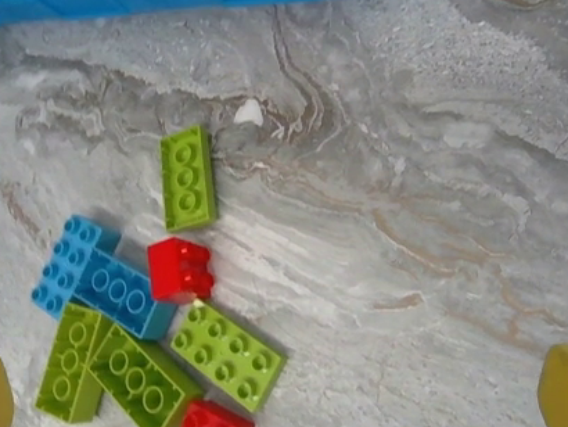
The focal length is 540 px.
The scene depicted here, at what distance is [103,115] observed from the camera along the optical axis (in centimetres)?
39.6

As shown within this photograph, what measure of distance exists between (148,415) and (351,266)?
0.137 meters

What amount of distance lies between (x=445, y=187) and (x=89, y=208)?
0.242 m

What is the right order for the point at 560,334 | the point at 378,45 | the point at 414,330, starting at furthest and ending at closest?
1. the point at 378,45
2. the point at 414,330
3. the point at 560,334

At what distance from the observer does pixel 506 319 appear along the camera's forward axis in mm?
251

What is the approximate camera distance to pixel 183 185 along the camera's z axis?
33.8 cm

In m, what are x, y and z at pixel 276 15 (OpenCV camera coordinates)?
(-0.005, -0.131, 0.349)

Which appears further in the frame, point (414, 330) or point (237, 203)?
point (237, 203)

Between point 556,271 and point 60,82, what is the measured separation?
37.8cm

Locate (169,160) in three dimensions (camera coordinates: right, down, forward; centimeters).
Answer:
(-7.4, -3.5, 34.8)

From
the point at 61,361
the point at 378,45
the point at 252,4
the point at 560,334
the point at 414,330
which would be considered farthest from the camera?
the point at 252,4

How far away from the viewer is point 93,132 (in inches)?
15.61

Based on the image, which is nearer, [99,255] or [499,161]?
[499,161]

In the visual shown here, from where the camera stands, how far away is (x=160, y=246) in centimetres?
30.6

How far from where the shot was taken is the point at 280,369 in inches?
11.28

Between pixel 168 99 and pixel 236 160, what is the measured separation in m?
0.079

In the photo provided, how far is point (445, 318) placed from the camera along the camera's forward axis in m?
0.262

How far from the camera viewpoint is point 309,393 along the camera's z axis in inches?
11.08

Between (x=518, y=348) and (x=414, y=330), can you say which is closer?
(x=518, y=348)

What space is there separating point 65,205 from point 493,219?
11.39 inches

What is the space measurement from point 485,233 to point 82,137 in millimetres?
291

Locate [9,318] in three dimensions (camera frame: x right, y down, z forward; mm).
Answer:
(-197, 75, 386)

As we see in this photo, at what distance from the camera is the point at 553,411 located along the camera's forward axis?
9.5 centimetres
